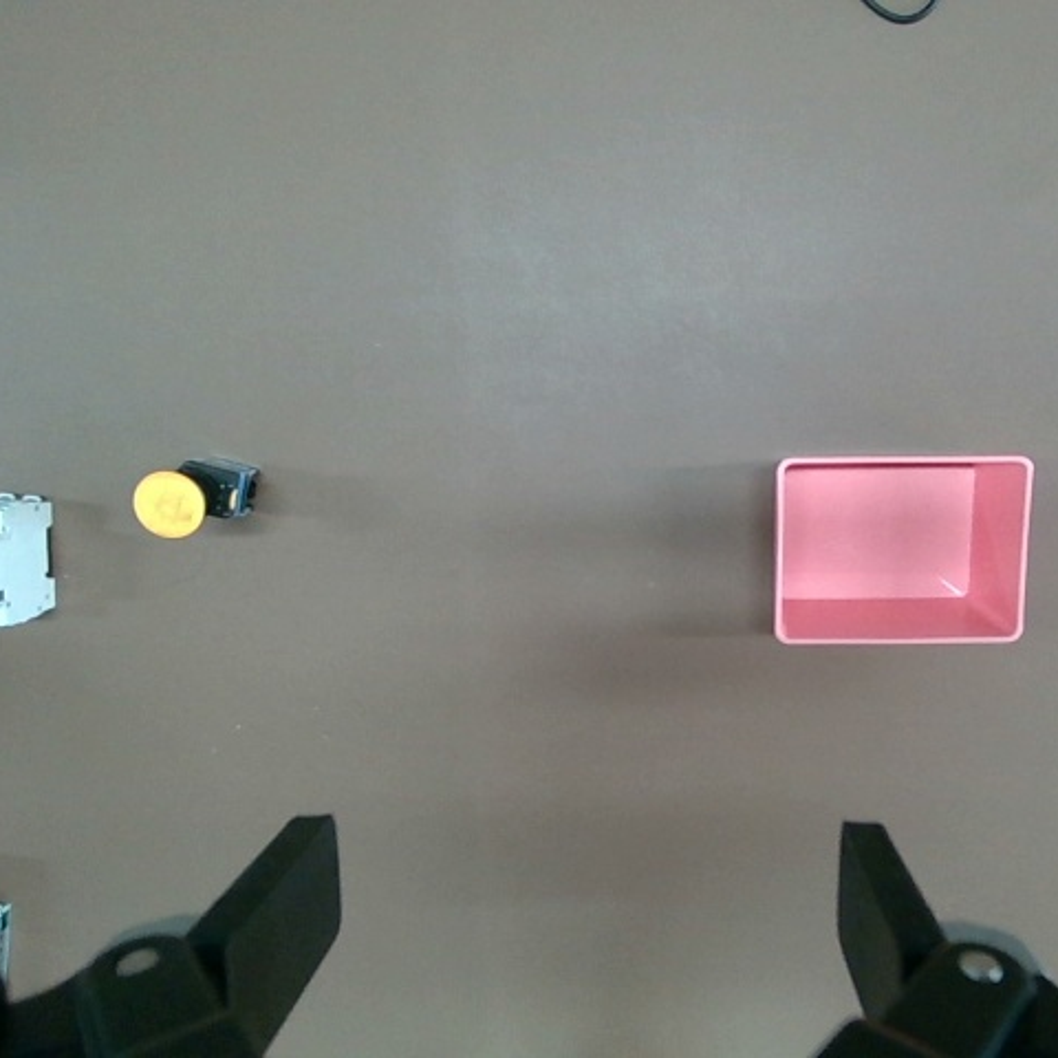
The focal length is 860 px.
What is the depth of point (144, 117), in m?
0.519
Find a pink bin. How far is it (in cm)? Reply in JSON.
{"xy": [900, 549], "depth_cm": 55.5}
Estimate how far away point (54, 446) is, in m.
0.555
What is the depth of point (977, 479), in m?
0.543
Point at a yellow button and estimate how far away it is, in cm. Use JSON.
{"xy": [170, 505], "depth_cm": 48.1}
